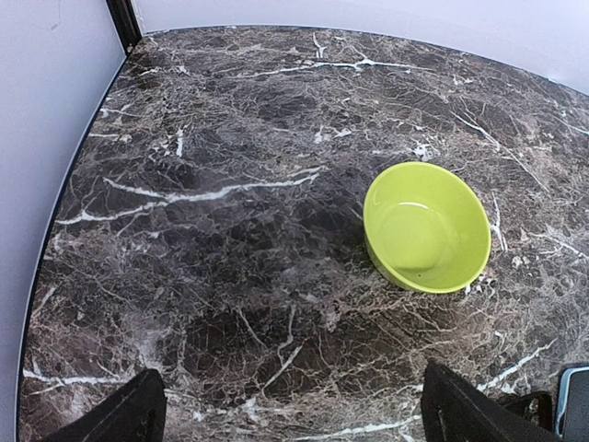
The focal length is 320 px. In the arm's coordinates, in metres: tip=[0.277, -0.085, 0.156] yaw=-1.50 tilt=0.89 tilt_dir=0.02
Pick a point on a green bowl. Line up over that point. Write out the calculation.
Green bowl: pixel (426, 223)
Where the gripper would land: (281, 378)
Gap right in the image ≈ 0.131 m
Gap up in the image ≈ 0.125 m
Image right, in the arm's axes = (cos(yaw), sin(yaw)) = (cos(-1.50), sin(-1.50)) = (0.071, -0.997)
Image up, in the arm's axes = (-sin(yaw), cos(yaw)) = (0.997, 0.071)
Move = gap right × image right + gap up × image up = 0.131 × (0.071, -0.997) + 0.125 × (0.997, 0.071) = (0.134, -0.122) m
Target = tip + move = (0.277, -0.085) + (0.134, -0.122) = (0.411, -0.207) m
Distance to move = √(0.134² + (-0.122)²) = 0.181 m
Lined up to begin with (within 0.02 m)? 0.181 ≥ 0.02, so no
